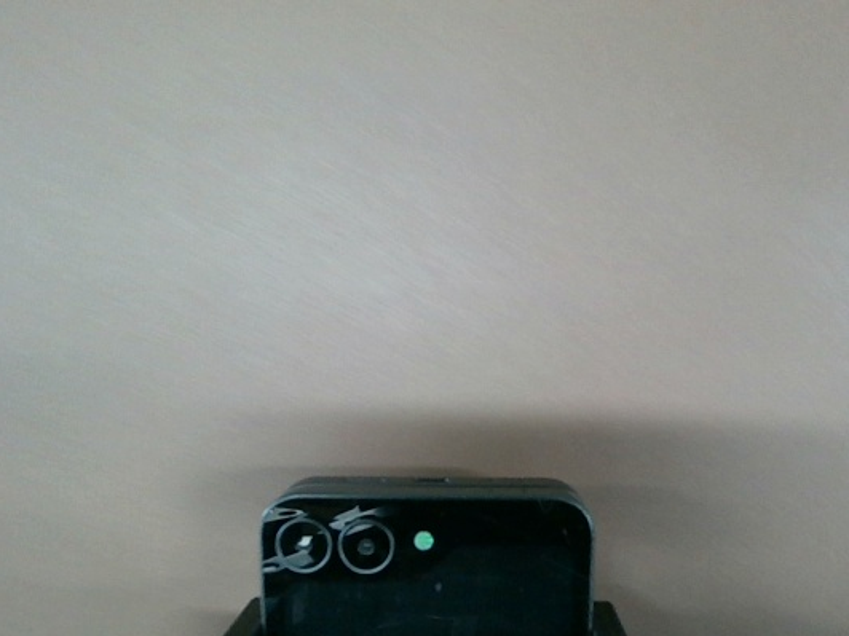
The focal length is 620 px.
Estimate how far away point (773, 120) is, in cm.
16.0
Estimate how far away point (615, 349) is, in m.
0.164
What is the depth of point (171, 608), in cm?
16.8
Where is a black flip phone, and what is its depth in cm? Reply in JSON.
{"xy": [428, 604], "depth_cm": 13.2}
